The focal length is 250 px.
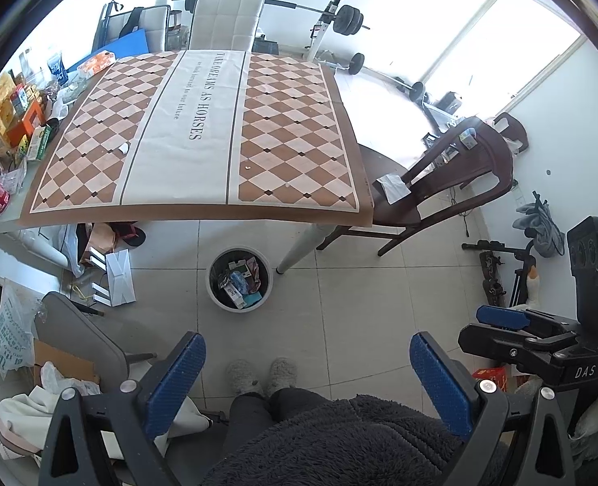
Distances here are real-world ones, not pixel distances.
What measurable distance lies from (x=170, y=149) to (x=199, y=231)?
2.492 ft

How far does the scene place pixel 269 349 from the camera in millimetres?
1069

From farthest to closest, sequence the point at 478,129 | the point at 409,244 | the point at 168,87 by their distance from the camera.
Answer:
the point at 409,244 > the point at 478,129 > the point at 168,87

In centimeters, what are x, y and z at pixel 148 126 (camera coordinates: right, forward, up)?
(-36.8, 48.1, 29.2)

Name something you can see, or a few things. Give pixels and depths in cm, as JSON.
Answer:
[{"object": "tiled floor", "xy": [365, 302], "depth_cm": 128.5}, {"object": "round bin", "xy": [239, 279], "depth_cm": 92.4}, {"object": "small white scrap", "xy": [124, 148], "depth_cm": 43.8}, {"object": "table", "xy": [345, 212], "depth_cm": 53.3}, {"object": "diamond-patterned cloth", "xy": [199, 135], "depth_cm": 50.9}]

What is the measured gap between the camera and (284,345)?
3.590 feet

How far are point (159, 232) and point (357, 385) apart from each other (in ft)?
4.206

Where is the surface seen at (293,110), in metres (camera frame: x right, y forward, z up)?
(-0.018, 0.628, 0.374)

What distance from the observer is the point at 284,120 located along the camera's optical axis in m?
0.601

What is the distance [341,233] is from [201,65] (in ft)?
3.030

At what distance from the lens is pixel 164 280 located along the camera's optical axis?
1048 millimetres

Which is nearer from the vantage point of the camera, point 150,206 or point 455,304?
point 150,206

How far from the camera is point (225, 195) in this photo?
1.525 ft

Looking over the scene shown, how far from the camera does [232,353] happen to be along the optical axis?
1015 millimetres

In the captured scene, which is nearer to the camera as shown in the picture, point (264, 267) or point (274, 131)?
point (274, 131)

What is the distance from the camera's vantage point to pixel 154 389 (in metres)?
0.068

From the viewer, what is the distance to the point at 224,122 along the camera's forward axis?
544 millimetres

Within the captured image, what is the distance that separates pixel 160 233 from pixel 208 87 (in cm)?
80.3
